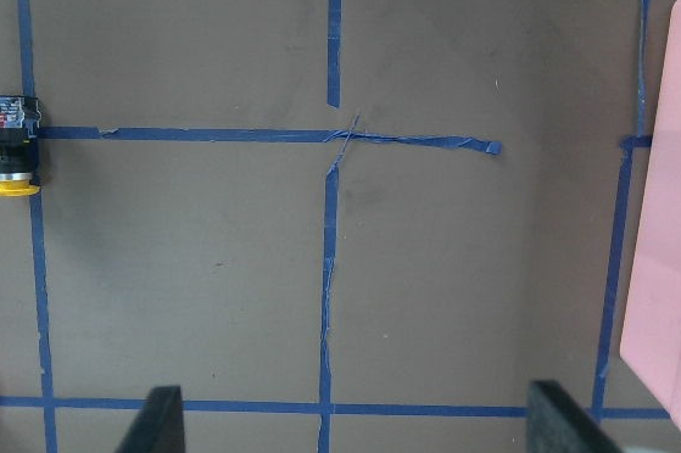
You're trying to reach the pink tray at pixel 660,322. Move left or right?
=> right
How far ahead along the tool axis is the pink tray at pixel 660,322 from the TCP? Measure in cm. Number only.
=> 25.3
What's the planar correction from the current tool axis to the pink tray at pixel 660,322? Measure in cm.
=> right 24.5, then down 6.4
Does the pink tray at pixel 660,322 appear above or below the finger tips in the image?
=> above
